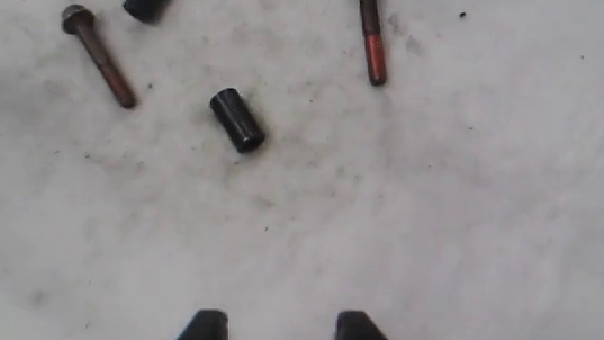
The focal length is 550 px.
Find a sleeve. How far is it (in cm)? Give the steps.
Location: (236, 119)
Edges: (219, 92), (256, 149)
Apparent size = sqrt((256 - 219)^2 + (149 - 92)^2) = 68 px
Real size ≈ 3.8 cm
Distance from the camera = focal length * real size / apparent size = 550 * 3.8 / 68 = 30.7 cm
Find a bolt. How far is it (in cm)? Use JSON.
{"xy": [370, 19], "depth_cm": 30.9}
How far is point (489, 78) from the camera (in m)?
0.299
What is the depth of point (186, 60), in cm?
33.4
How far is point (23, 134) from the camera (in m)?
0.341
